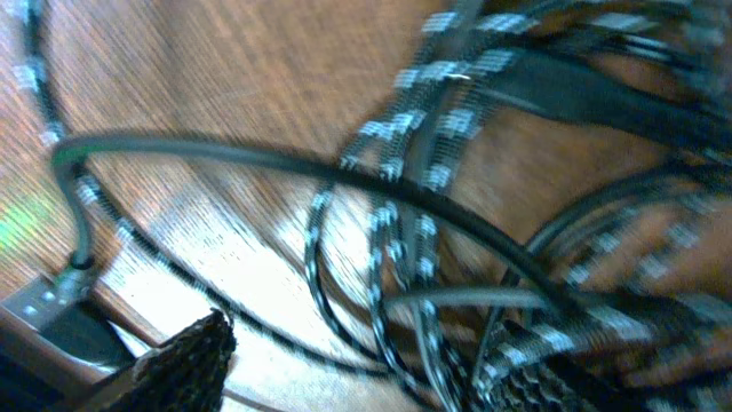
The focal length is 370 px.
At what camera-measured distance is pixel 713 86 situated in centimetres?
7.8

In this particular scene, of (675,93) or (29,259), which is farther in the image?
(29,259)

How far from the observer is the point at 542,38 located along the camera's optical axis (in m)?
0.074

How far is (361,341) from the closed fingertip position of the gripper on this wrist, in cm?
3.2

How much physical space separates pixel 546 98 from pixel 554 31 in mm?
13

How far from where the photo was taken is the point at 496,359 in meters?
0.102

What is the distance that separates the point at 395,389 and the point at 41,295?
0.126 metres

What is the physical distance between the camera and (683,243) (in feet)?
0.330

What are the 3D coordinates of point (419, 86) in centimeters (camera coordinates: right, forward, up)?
(1.1, 8.1, 2.6)

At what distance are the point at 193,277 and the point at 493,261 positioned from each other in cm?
9.0

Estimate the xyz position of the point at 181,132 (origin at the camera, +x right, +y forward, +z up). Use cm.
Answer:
(-4.6, 9.1, 1.8)

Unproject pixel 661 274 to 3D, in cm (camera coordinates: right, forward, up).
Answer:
(8.6, 10.7, -2.0)

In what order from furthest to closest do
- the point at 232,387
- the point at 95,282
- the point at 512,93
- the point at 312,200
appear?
1. the point at 232,387
2. the point at 95,282
3. the point at 312,200
4. the point at 512,93

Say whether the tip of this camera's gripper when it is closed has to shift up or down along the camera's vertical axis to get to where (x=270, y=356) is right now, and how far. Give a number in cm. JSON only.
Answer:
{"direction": "down", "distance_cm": 2.0}

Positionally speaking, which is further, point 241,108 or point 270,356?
point 270,356

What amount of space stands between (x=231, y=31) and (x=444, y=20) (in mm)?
44

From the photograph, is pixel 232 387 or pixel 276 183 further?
pixel 232 387

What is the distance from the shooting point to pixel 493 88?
77 mm

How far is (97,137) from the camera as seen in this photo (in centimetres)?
9.3

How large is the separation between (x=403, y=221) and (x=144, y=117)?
68mm

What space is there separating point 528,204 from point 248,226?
7.6cm

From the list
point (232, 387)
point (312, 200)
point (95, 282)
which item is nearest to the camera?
point (312, 200)

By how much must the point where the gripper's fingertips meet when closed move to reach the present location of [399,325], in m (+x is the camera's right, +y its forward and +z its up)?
(0.011, 0.021, -0.004)

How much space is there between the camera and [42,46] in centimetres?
8.1

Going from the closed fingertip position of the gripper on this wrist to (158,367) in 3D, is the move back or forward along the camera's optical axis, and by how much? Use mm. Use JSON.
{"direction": "back", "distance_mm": 29}

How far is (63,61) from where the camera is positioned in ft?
0.273

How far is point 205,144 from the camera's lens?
0.295 ft
